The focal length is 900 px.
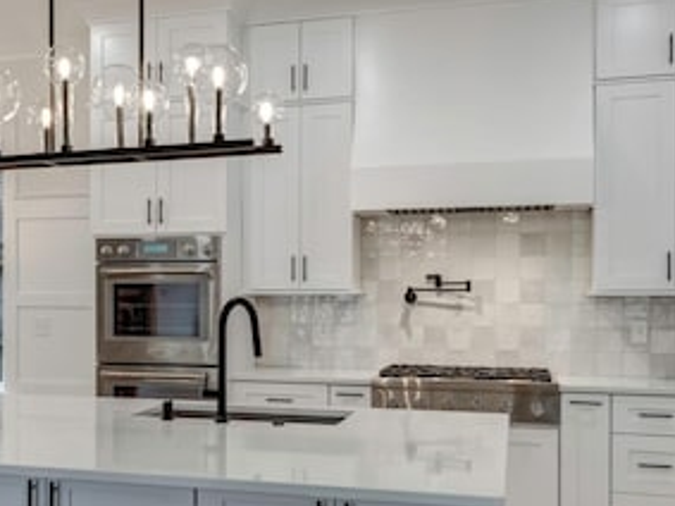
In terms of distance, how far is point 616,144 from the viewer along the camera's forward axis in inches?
184

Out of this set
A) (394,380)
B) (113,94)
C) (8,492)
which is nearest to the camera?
(8,492)

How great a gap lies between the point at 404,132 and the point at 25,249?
2.47 meters

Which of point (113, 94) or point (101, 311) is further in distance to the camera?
point (101, 311)

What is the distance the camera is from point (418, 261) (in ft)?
16.8

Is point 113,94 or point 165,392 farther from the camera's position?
point 165,392

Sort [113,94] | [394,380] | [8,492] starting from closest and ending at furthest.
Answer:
1. [8,492]
2. [113,94]
3. [394,380]

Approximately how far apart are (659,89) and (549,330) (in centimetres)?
132

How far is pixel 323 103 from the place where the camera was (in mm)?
4943

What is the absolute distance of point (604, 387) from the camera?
4393 millimetres

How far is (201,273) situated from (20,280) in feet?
4.75

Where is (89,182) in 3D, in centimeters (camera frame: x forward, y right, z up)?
(539, -153, 43)

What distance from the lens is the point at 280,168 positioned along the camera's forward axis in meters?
4.96

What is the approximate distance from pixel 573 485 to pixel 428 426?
1846 millimetres

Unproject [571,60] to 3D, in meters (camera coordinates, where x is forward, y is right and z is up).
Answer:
(4.77, 1.16, 0.96)

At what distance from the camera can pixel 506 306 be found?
501 centimetres

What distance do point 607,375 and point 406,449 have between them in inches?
109

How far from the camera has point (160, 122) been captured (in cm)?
481

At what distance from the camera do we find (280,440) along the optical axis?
252 centimetres

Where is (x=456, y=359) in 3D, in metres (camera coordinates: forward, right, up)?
(5.04, 0.64, -0.59)

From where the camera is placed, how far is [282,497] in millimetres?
2268

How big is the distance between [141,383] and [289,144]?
1.54m

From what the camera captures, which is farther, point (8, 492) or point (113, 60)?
point (113, 60)
